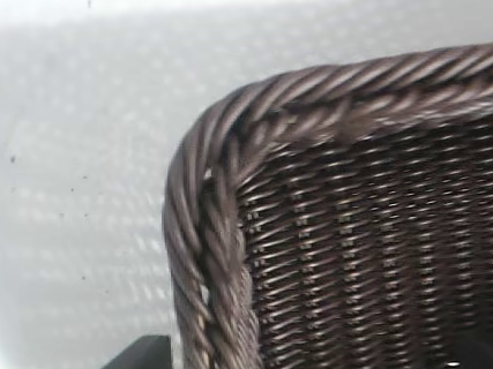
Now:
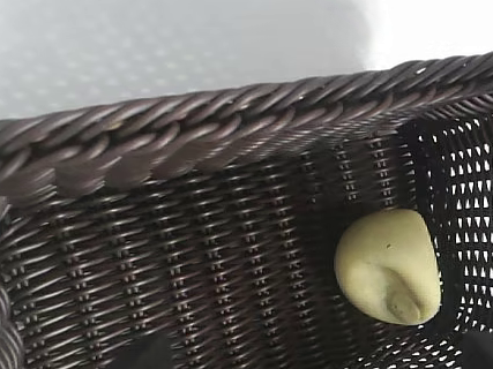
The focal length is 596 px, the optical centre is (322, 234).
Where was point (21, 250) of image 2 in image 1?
[255, 197]
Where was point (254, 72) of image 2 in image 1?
[475, 28]
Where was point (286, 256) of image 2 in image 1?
[488, 222]
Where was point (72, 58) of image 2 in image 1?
[311, 9]
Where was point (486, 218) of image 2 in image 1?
out of view
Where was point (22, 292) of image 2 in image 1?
[254, 236]
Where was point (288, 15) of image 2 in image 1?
out of view
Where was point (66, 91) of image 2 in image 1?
[303, 43]
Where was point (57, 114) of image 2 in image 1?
[376, 65]
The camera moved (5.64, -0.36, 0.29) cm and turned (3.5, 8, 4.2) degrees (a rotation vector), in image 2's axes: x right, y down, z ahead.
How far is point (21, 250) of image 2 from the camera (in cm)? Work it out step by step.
Same point in image 1: (255, 197)
Lens distortion: small
Without the rotation = (255, 197) rotated by (-3.5, -8, -4.2) degrees = (168, 241)
Disparity in x = 168 - 21 = 147 px
Pixels from centre = 168 - 322 = -154 px
Depth = (focal length · move right - pixels from centre · move ahead) / disparity = (596 · 5.64 - (-154) · 0.29) / 147 = (3361.44 - (-44.66)) / 147 = 3406.1 / 147 = 23.2 cm
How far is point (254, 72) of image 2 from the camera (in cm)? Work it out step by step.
Same point in image 1: (475, 28)
Lens distortion: small
Without the rotation = (475, 28) rotated by (-3.5, -8, -4.2) degrees = (373, 65)
Disparity in x = 373 - 254 = 119 px
Pixels from centre = 373 - 322 = 51 px
Depth = (focal length · move right - pixels from centre · move ahead) / disparity = (596 · 5.64 - 51 · 0.29) / 119 = (3361.44 - 14.79) / 119 = 3346.65 / 119 = 28.1 cm
